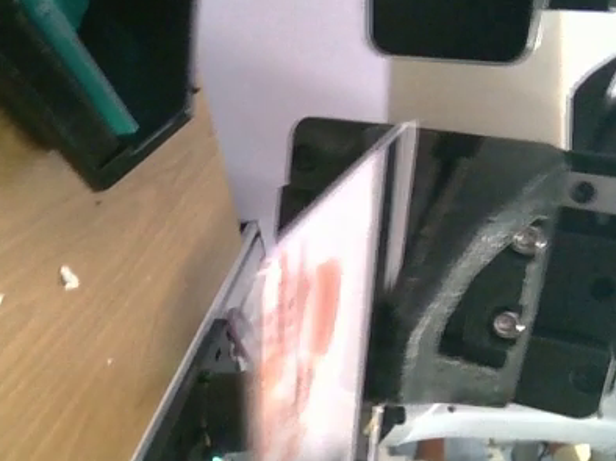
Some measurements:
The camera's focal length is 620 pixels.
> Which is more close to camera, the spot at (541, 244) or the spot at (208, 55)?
The spot at (541, 244).
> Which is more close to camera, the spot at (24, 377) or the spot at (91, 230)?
The spot at (24, 377).
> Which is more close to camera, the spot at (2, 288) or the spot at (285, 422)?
The spot at (285, 422).
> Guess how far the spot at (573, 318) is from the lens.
16.7 centimeters.
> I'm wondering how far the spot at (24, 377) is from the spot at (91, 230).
11.0 centimeters.
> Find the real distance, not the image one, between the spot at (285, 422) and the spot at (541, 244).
9.3 centimeters.
